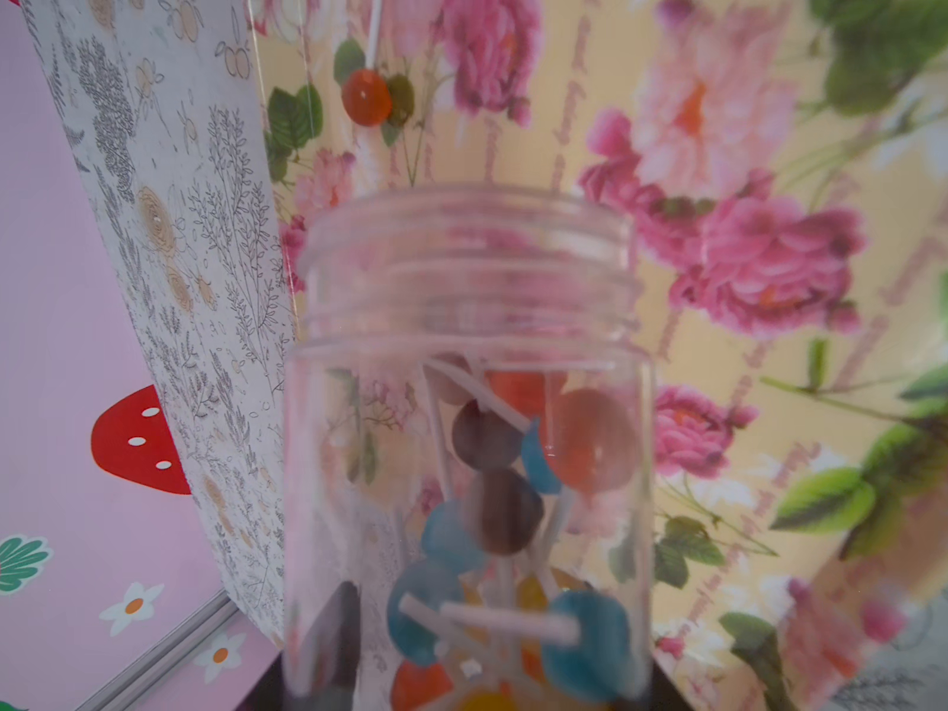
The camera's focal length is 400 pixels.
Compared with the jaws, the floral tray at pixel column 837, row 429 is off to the right.
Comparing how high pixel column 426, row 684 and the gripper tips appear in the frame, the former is lower.
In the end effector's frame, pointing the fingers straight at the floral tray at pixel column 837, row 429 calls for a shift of 8.7 centimeters right and 3.4 centimeters up.
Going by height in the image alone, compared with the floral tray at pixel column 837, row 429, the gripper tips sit lower.
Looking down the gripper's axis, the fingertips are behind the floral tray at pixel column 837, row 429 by 1.5 centimeters.
